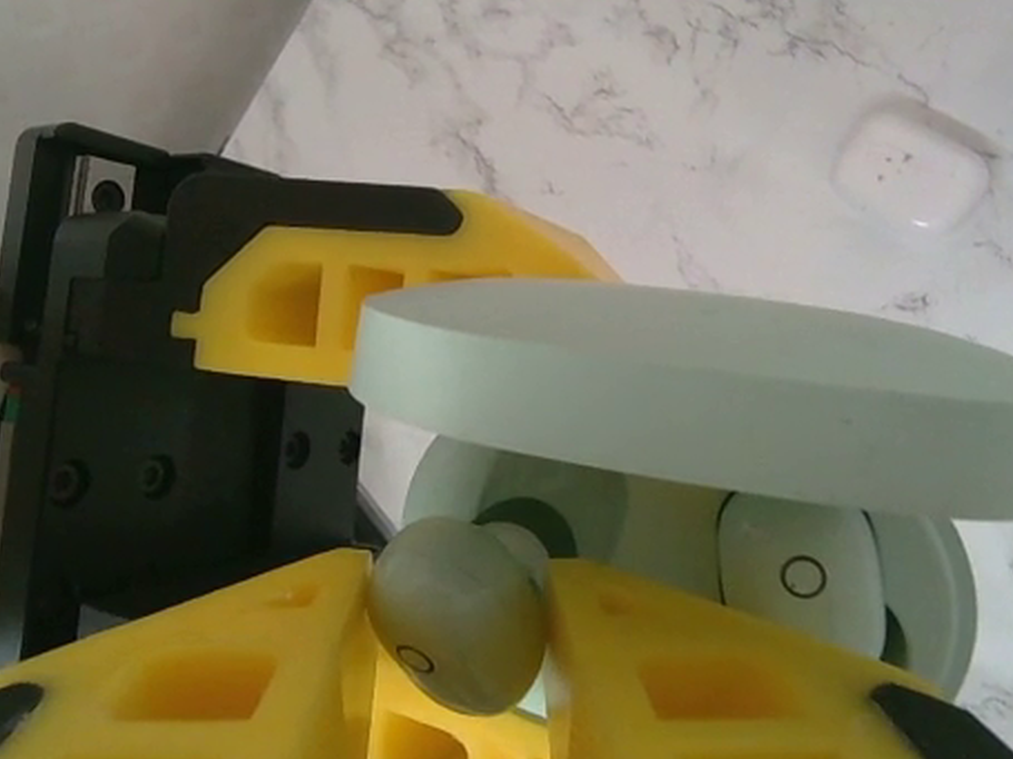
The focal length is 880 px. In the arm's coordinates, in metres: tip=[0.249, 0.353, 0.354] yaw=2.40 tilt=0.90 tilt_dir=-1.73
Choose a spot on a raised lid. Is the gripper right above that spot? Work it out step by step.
Raised lid: at (722, 397)
Going straight down, the gripper lands at: (458, 592)
Gap right in the picture ≈ 0.038 m
Gap up in the picture ≈ 0.016 m
Picture right, in the arm's axes = (cos(yaw), sin(yaw)) = (cos(2.40), sin(2.40)) = (-0.737, 0.675)
Picture up, in the arm's axes = (-sin(yaw), cos(yaw)) = (-0.675, -0.737)
Move = gap right × picture right + gap up × picture up = 0.038 × (-0.737, 0.675) + 0.016 × (-0.675, -0.737) = (-0.039, 0.014) m
Target = tip + move = (0.249, 0.353) + (-0.039, 0.014) = (0.210, 0.367) m
Length of the move = √((-0.039)² + 0.014²) = 0.041 m
Lined up (within 0.02 m)? 0.041 ≥ 0.02, so no
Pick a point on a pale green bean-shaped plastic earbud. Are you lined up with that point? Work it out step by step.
Pale green bean-shaped plastic earbud: at (450, 613)
Going straight down, the gripper lands at: (458, 592)
Gap right in the picture ≈ 0.006 m
Gap up in the picture ≈ -0.001 m
Picture right, in the arm's axes = (cos(yaw), sin(yaw)) = (cos(2.40), sin(2.40)) = (-0.737, 0.675)
Picture up, in the arm's axes = (-sin(yaw), cos(yaw)) = (-0.675, -0.737)
Move = gap right × picture right + gap up × picture up = 0.006 × (-0.737, 0.675) + (-0.001) × (-0.675, -0.737) = (-0.004, 0.005) m
Target = tip + move = (0.249, 0.353) + (-0.004, 0.005) = (0.245, 0.358) m
Length of the move = √((-0.004)² + 0.005²) = 0.006 m
Lined up (within 0.02 m)? 0.006 < 0.02, so yes
